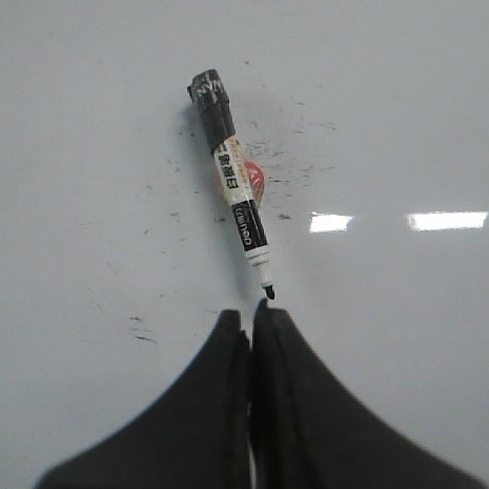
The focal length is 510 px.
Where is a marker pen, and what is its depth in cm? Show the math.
Pixel: (207, 92)
Edge pixels: (201, 74), (272, 279)
Size in pixels = √((272 - 201)² + (279 - 74)²) = 217 px
Physical size ≈ 12.7 cm
Depth = focal length × physical size / size in pixels = 510 × 12.7 / 217 = 29.8 cm
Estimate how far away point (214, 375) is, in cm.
9.0
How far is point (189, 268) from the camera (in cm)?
32.3
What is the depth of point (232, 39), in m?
0.329
